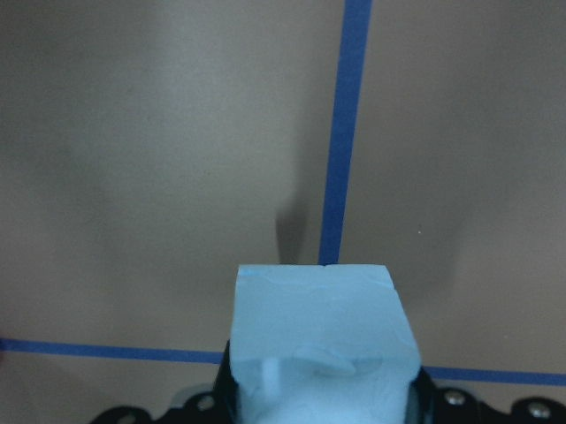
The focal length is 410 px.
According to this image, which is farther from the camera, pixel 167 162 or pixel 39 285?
pixel 39 285

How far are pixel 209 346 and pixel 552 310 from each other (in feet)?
0.624

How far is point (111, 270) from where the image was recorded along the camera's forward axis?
0.219 metres

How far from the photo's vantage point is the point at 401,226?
198mm

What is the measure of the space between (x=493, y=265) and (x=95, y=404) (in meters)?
0.258

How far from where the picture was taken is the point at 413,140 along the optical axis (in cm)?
17.8

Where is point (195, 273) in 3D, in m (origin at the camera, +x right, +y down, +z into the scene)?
(-0.047, 0.032, 0.217)

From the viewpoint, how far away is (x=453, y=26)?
6.18 inches

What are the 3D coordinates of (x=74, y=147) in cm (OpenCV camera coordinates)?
(-9.6, -3.0, 18.7)

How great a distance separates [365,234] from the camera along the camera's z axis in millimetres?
201

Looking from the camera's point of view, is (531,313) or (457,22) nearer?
(457,22)

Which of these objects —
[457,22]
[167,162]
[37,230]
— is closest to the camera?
[457,22]

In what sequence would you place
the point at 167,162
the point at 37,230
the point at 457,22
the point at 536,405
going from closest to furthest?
1. the point at 536,405
2. the point at 457,22
3. the point at 167,162
4. the point at 37,230

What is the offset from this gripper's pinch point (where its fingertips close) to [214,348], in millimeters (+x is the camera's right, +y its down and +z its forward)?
(-53, 23, 82)

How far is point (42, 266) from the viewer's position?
0.220m

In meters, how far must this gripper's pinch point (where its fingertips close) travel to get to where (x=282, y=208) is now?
0.071

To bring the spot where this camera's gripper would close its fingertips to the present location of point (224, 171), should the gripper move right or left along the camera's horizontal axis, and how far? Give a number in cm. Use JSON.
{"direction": "left", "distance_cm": 4.0}

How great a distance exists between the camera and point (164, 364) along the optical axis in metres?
0.250

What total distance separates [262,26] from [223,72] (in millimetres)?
24

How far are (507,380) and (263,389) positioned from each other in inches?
7.64

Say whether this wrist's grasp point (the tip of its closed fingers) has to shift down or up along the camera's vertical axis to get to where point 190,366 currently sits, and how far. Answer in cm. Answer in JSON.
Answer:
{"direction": "down", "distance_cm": 3.6}

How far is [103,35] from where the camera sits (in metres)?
0.164

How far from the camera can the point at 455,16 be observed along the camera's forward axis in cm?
15.5

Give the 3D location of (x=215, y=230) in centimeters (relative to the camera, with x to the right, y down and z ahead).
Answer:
(-3.4, 0.9, 20.4)

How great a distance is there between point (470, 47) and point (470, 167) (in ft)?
0.167

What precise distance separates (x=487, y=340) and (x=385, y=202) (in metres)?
0.108

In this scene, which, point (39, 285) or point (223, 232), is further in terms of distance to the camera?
point (39, 285)
